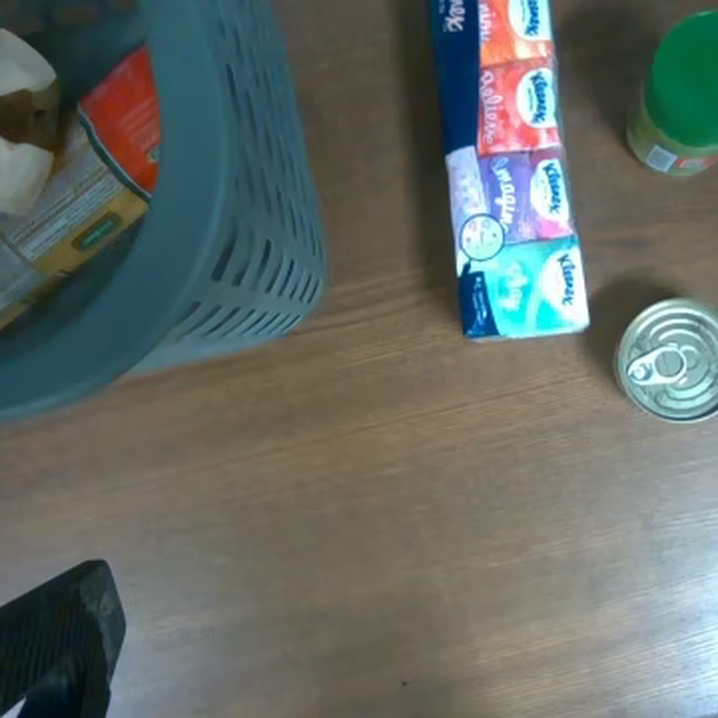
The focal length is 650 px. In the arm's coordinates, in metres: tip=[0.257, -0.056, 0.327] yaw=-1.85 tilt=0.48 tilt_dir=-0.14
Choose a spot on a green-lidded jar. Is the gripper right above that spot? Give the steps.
Green-lidded jar: at (713, 76)
Where the gripper would land: (495, 433)
Error right in the picture ≈ 0.118 m
Error up in the picture ≈ 0.199 m
Picture right, in the arm's axes = (cos(yaw), sin(yaw)) = (cos(-1.85), sin(-1.85)) = (-0.276, -0.961)
Picture up, in the arm's axes = (-sin(yaw), cos(yaw)) = (0.961, -0.276)
Move = error right · picture right + error up · picture up = 0.118 · (-0.276, -0.961) + 0.199 · (0.961, -0.276) = (0.159, -0.168) m
Goal = tip + move = (0.257, -0.056) + (0.159, -0.168) = (0.416, -0.224) m
Length of the move = √(0.159² + (-0.168)²) = 0.231 m
Lined up (within 0.02 m)? 0.231 ≥ 0.02, so no
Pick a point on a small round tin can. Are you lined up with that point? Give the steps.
Small round tin can: at (683, 358)
Where the gripper would land: (495, 433)
Error right in the picture ≈ 0.115 m
Error up in the picture ≈ 0.050 m
Picture right, in the arm's axes = (cos(yaw), sin(yaw)) = (cos(-1.85), sin(-1.85)) = (-0.276, -0.961)
Picture up, in the arm's axes = (-sin(yaw), cos(yaw)) = (0.961, -0.276)
Move = error right · picture right + error up · picture up = 0.115 · (-0.276, -0.961) + 0.050 · (0.961, -0.276) = (0.016, -0.124) m
Goal = tip + move = (0.257, -0.056) + (0.016, -0.124) = (0.273, -0.180) m
Length of the move = √(0.016² + (-0.124)²) = 0.125 m
Lined up (within 0.02 m)? 0.125 ≥ 0.02, so no
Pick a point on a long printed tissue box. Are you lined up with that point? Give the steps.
Long printed tissue box: at (517, 252)
Where the gripper would land: (495, 433)
Error right in the picture ≈ 0.014 m
Error up in the picture ≈ 0.109 m
Picture right, in the arm's axes = (cos(yaw), sin(yaw)) = (cos(-1.85), sin(-1.85)) = (-0.276, -0.961)
Picture up, in the arm's axes = (-sin(yaw), cos(yaw)) = (0.961, -0.276)
Move = error right · picture right + error up · picture up = 0.014 · (-0.276, -0.961) + 0.109 · (0.961, -0.276) = (0.101, -0.044) m
Goal = tip + move = (0.257, -0.056) + (0.101, -0.044) = (0.358, -0.100) m
Length of the move = √(0.101² + (-0.044)²) = 0.110 m
Lined up (within 0.02 m)? 0.110 ≥ 0.02, so no
